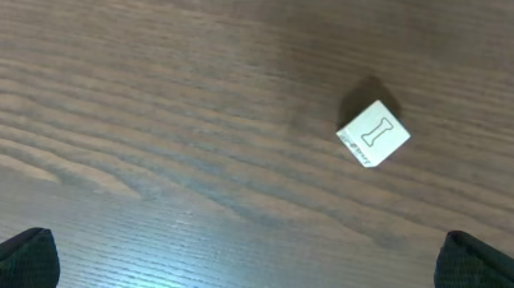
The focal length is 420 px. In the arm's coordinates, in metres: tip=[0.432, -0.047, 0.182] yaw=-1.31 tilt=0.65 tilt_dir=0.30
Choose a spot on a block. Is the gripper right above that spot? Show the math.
Block: pixel (374, 135)
Where the gripper would land: (249, 207)
Error right in the picture ~ 0.077 m
Error up in the picture ~ 0.046 m
Picture right, in the arm's axes = (cos(yaw), sin(yaw)) = (cos(-1.31), sin(-1.31)) = (0.258, -0.966)
Picture up, in the arm's axes = (-sin(yaw), cos(yaw)) = (0.966, 0.258)
Move = error right * picture right + error up * picture up = 0.077 * (0.258, -0.966) + 0.046 * (0.966, 0.258) = (0.064, -0.063) m
Goal = tip + move = (0.432, -0.047) + (0.064, -0.063) = (0.496, -0.110) m
Length of the move = sqrt(0.064**2 + (-0.063)**2) = 0.090 m
Lined up (within 0.02 m)? 0.090 >= 0.02, so no
